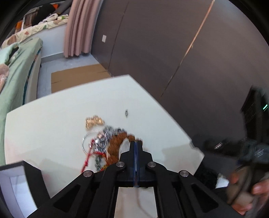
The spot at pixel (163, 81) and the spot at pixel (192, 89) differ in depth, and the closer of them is the spot at pixel (192, 89).
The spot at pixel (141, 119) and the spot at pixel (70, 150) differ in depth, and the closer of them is the spot at pixel (70, 150).
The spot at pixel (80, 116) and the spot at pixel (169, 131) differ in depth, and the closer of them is the spot at pixel (80, 116).
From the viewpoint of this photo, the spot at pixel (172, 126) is 263 millimetres away.
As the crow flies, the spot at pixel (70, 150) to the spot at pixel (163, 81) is 666 millimetres.
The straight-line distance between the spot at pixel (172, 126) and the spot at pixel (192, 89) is 396 millimetres.
